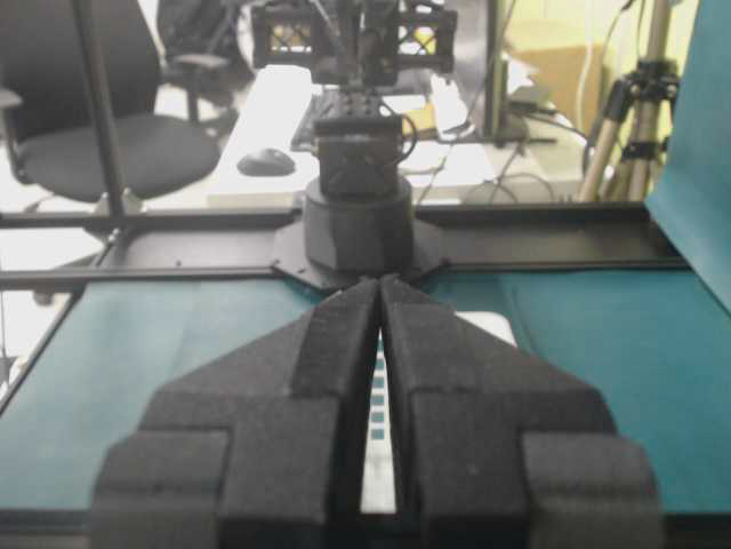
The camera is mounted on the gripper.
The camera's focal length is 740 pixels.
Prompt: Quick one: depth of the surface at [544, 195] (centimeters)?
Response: 134.9

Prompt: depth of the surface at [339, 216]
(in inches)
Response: 27.1

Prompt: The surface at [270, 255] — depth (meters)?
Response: 0.808

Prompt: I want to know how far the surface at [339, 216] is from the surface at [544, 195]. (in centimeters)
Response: 75.7

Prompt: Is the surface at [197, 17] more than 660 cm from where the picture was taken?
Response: no

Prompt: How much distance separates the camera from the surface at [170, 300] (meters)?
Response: 0.729

